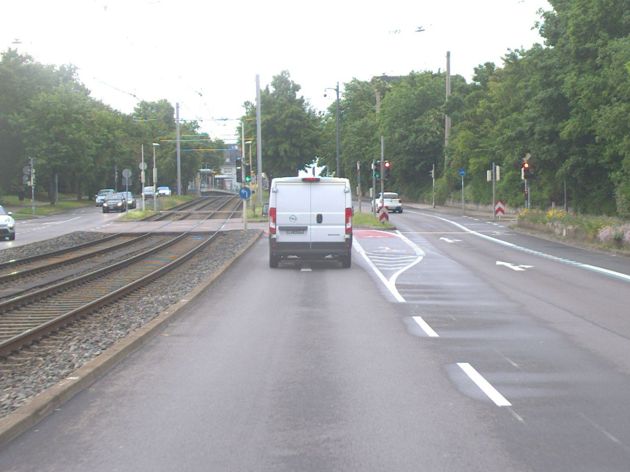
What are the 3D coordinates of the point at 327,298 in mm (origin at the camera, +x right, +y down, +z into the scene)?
(215, 1065, 24259)

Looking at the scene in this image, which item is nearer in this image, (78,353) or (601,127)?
(78,353)

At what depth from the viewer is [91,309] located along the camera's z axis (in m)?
24.0

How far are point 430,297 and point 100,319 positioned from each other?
619 centimetres

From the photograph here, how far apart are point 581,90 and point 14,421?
53.1m

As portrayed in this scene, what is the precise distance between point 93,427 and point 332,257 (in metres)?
24.2

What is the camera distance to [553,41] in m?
65.5

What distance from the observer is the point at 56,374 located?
13.8 metres

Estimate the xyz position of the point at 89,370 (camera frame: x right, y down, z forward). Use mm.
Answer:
(-2183, 1295, 13791)

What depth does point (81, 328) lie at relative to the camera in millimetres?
20041

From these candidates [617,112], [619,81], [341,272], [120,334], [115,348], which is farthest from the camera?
[619,81]

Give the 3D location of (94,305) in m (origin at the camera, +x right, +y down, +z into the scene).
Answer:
(-3.92, 1.23, 25.34)

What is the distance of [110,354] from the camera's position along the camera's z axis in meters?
15.1

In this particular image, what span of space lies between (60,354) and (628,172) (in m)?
44.7

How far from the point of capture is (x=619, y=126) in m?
53.4

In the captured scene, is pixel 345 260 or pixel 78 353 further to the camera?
pixel 345 260

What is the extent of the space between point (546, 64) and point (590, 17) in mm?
5730

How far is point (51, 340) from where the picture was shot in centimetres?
1802

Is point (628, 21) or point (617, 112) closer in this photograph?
point (617, 112)

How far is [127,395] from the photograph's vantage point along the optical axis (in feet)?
40.2

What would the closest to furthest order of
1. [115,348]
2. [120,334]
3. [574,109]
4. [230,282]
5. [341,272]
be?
[115,348] < [120,334] < [230,282] < [341,272] < [574,109]

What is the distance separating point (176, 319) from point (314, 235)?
48.3 ft

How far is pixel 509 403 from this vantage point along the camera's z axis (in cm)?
1187
